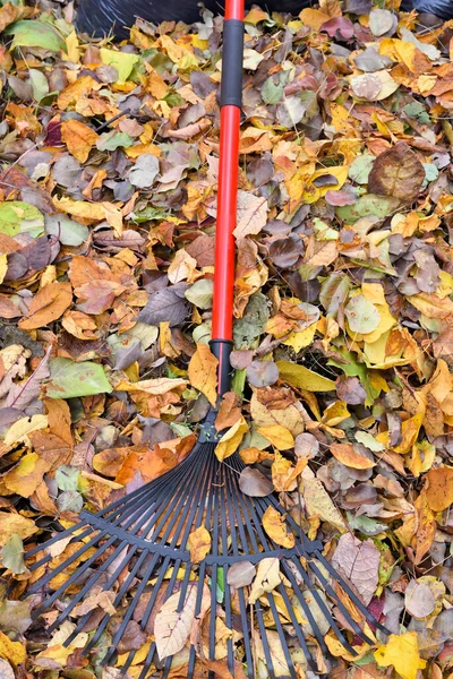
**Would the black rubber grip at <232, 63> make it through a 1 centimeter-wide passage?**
No

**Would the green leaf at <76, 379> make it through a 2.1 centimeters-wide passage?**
No

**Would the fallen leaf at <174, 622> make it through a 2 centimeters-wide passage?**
No

